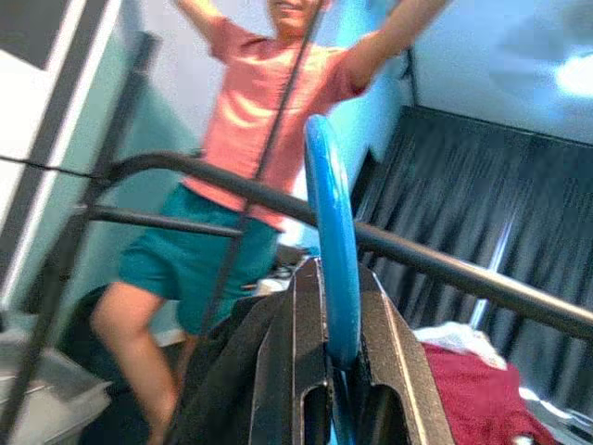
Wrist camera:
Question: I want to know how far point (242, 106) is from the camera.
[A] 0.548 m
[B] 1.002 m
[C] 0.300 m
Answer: [B] 1.002 m

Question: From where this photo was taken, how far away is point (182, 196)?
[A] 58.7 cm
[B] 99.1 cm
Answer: [B] 99.1 cm

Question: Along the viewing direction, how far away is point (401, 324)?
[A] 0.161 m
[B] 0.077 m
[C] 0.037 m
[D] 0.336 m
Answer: [B] 0.077 m

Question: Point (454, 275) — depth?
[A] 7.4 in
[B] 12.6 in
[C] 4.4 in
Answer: [B] 12.6 in

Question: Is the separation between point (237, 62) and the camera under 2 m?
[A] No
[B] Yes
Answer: [B] Yes

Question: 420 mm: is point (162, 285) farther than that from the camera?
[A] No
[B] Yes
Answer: [B] Yes

